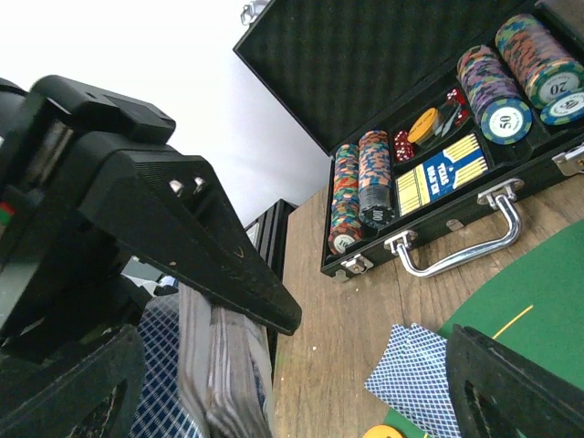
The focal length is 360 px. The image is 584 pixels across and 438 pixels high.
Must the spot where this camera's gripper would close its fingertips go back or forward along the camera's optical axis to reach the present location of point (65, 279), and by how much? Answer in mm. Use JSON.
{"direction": "forward", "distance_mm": 25}

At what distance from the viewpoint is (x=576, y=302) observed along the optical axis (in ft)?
0.725

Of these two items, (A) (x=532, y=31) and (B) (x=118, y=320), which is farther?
(A) (x=532, y=31)

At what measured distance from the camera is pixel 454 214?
0.311m

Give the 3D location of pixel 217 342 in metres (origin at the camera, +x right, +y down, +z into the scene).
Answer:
(-0.020, 0.033, 0.096)

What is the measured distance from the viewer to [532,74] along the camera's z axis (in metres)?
0.297

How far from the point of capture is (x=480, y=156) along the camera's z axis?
32.0 cm

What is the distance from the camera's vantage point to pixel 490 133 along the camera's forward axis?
32.7cm

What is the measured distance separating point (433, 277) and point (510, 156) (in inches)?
5.05

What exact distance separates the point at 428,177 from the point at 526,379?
316 millimetres

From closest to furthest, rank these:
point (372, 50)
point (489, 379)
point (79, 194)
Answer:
point (489, 379) → point (79, 194) → point (372, 50)

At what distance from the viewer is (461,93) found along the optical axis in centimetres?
39.6

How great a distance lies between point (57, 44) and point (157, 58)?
152 millimetres

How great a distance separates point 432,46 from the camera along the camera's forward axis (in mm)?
422

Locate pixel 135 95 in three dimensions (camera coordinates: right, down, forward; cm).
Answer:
(-25.3, -20.2, 57.9)

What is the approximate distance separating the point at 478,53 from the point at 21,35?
629 millimetres

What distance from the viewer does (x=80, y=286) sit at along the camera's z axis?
0.139 metres

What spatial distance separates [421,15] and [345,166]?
194 millimetres

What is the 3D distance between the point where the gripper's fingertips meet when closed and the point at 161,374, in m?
0.047

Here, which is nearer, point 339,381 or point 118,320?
point 118,320

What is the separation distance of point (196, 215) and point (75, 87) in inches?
2.42

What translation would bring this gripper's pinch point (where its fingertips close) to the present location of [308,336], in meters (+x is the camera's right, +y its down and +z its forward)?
(0.020, 0.101, 0.314)

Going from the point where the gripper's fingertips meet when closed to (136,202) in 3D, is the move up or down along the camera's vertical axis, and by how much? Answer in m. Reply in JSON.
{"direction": "up", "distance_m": 0.039}

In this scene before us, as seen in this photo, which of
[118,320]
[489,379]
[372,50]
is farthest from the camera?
[372,50]

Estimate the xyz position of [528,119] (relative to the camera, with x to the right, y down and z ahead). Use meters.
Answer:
(0.208, -0.086, 0.307)

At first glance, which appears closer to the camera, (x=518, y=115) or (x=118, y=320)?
(x=118, y=320)

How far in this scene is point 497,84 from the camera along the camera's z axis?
1.071 ft
